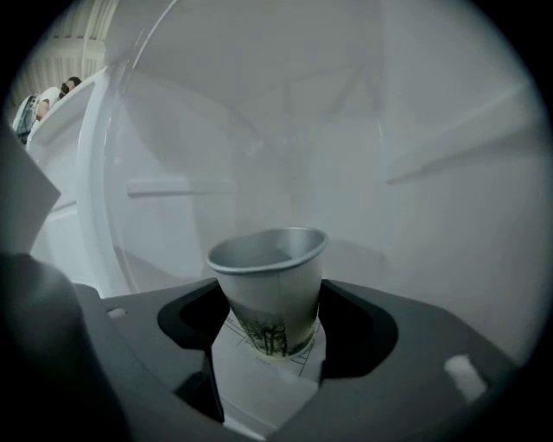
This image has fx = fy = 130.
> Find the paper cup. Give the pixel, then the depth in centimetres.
(270,293), 5.3 centimeters
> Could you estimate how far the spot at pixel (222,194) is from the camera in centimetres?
approx. 19.1 centimeters
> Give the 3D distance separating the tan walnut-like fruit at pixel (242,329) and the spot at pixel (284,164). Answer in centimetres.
not in frame
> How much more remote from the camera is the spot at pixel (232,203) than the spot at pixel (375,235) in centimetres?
approx. 7.9 centimeters
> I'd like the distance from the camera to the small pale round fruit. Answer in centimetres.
small pale round fruit not found
